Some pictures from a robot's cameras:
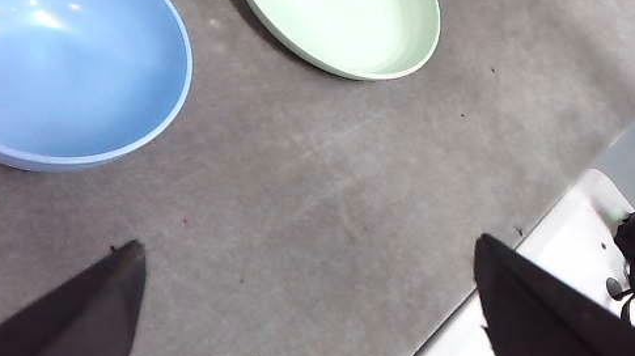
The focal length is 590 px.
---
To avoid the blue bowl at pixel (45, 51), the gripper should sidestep right.
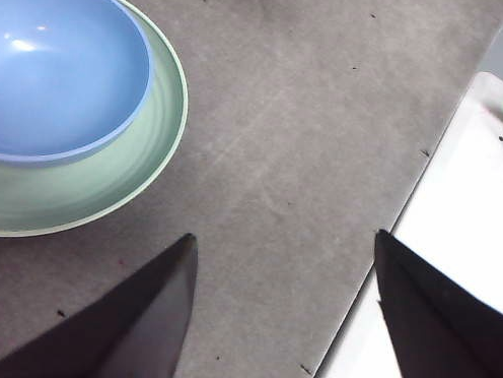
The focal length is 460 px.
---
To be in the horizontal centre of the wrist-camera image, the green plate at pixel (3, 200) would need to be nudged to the right.
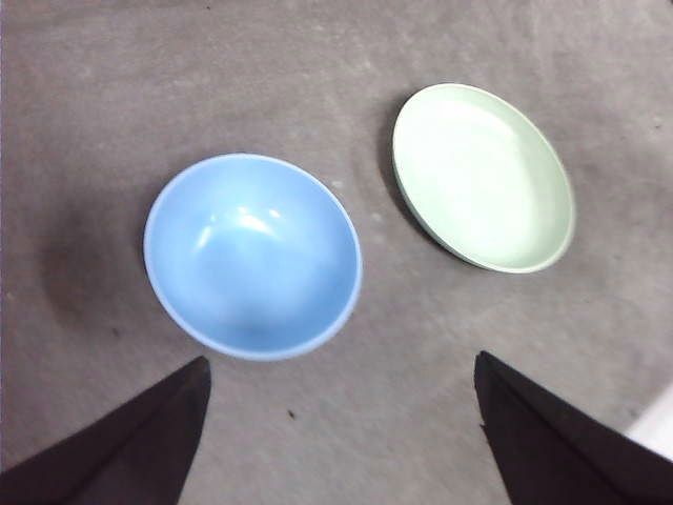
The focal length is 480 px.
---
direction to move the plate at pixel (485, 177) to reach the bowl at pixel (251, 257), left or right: left
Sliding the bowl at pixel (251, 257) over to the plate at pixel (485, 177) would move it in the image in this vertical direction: up.
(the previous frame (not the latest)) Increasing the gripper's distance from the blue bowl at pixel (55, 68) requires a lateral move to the right.
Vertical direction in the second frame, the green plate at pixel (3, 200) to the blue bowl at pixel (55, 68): up.
